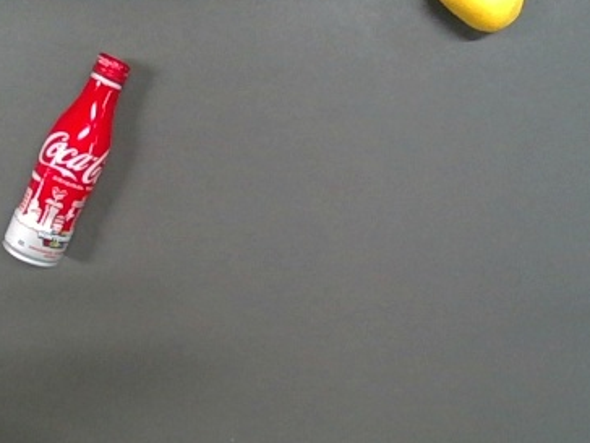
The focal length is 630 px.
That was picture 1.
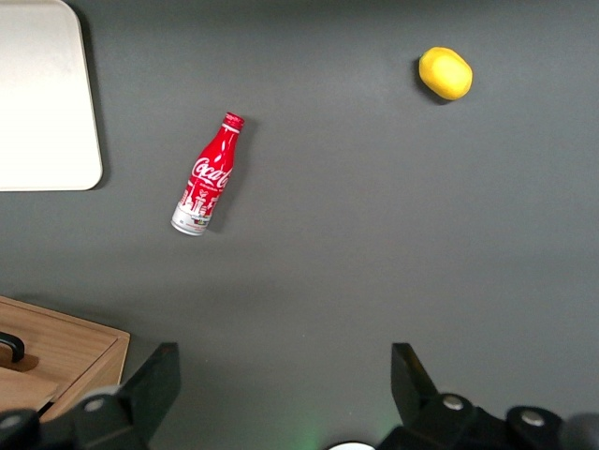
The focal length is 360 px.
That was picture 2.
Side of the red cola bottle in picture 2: left.
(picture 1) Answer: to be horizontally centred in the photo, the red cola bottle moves right.
